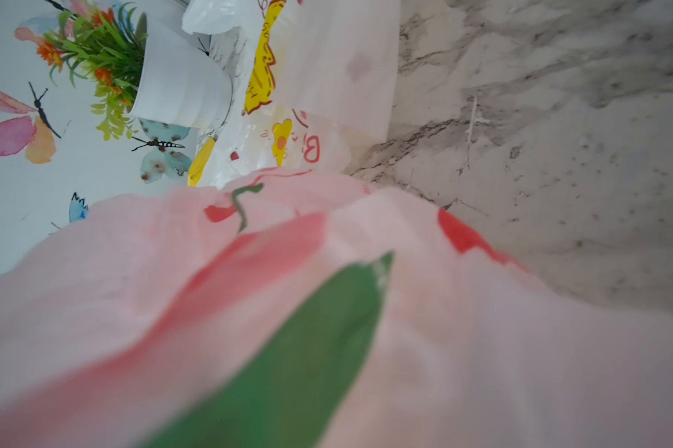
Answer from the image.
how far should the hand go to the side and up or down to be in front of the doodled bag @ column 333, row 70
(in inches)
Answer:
Left: 0.4 inches, up: 3.8 inches
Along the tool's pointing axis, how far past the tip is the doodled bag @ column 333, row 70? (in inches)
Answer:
About 4.8 inches
